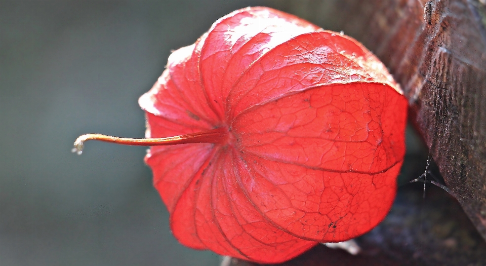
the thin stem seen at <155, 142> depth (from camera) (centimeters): 10
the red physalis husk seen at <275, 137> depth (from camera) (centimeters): 9
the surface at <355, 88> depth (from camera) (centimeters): 9
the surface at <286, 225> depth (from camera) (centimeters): 10
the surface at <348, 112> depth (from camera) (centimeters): 9
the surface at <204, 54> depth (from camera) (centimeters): 10
